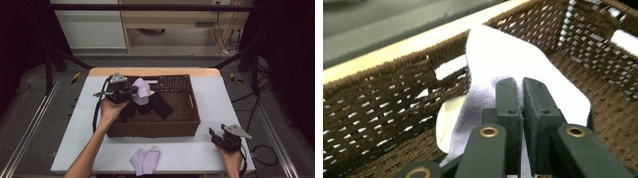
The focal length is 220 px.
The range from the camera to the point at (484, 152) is 6 cm.
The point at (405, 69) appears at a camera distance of 22 cm.
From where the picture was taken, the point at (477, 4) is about 163 cm away.
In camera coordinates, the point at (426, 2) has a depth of 165 cm.
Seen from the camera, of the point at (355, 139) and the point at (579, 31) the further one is the point at (579, 31).
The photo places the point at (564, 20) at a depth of 34 cm.
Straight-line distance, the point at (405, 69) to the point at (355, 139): 9 cm.
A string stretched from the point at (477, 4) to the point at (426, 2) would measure 38 cm.
